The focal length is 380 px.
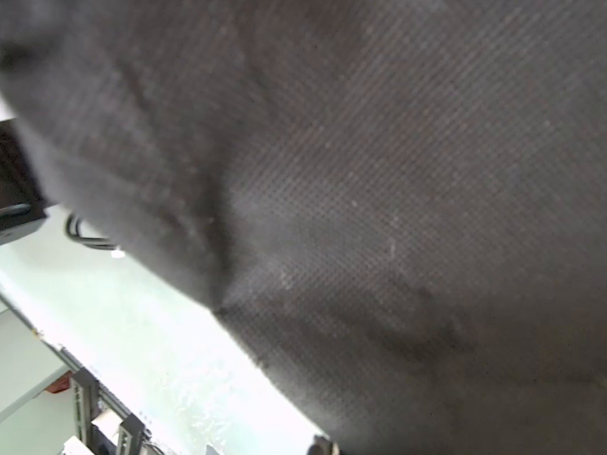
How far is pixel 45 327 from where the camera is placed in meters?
0.67

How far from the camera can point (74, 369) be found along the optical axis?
0.69 meters

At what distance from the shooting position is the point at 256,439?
0.44 m

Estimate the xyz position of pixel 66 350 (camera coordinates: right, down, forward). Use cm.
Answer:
(-39.6, 19.7, 66.8)

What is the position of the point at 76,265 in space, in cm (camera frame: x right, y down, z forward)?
(-28.0, 4.6, 49.6)

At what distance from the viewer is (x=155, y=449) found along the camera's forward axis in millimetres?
657

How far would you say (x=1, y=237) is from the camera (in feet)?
0.88

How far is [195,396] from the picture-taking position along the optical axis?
47.5 centimetres

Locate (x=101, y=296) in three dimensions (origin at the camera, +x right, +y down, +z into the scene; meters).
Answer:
(-0.250, 0.083, 0.495)

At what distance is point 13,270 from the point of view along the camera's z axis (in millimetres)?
630

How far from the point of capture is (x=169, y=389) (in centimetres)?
51.1

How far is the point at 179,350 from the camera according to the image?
0.44 metres
